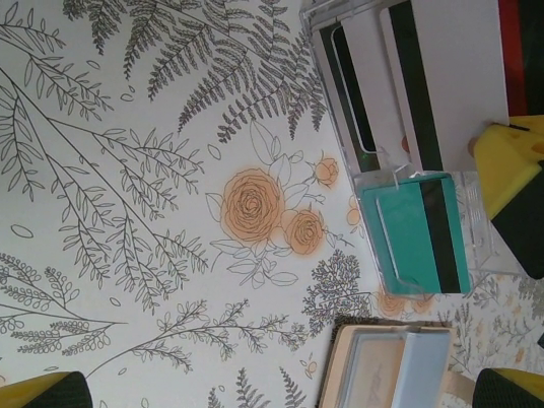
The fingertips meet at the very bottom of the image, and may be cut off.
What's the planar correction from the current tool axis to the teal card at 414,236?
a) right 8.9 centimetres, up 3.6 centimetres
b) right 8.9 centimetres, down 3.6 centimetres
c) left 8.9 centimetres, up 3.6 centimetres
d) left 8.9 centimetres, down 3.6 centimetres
b
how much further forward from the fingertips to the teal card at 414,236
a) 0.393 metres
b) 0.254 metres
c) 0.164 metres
c
